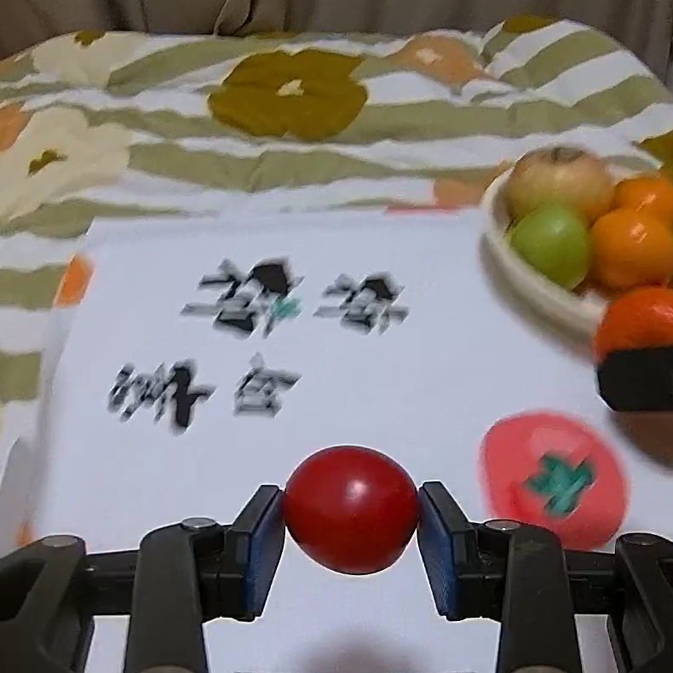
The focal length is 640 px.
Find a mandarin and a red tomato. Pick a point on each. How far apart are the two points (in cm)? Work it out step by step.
Mandarin: pixel (652, 321), depth ≈ 17.2 cm
Red tomato: pixel (351, 509), depth ≈ 13.3 cm
Offset in the image plane ≈ 9.8 cm
Depth offset = 17.2 − 13.3 = 3.9 cm
Distance = √(offset in the image plane² + depth offset²) = √(9.8² + 3.9²) = 10.5 cm
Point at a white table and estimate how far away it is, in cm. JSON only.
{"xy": [158, 311], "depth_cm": 36.8}
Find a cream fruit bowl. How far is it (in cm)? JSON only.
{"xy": [520, 268], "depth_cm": 35.6}
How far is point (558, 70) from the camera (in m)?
1.085
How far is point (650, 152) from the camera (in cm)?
95.8
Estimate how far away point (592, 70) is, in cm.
105.6
